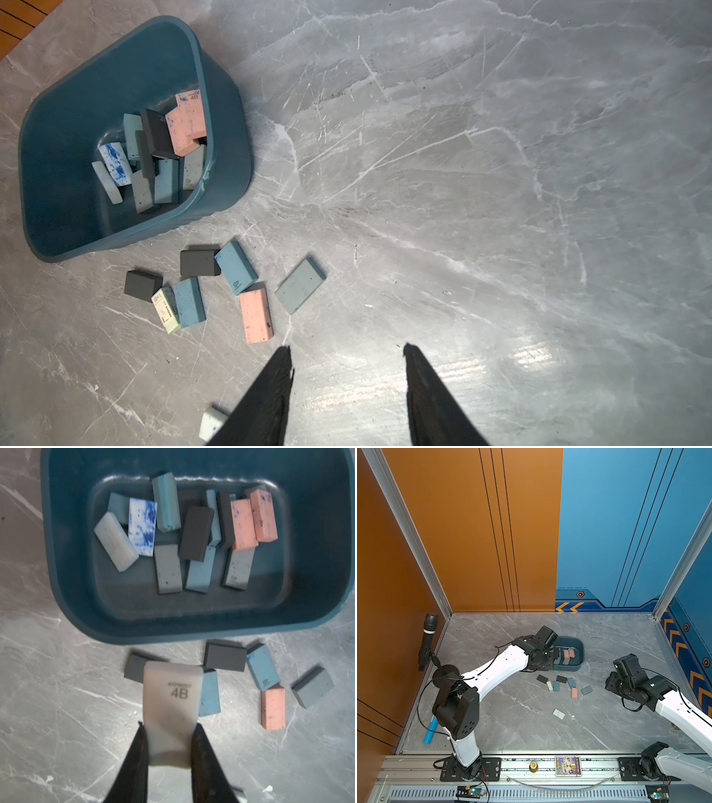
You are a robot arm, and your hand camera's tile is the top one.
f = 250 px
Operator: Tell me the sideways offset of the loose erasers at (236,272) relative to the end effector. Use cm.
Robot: left 11.1
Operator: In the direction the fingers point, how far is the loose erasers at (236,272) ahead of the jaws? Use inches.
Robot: 5.2
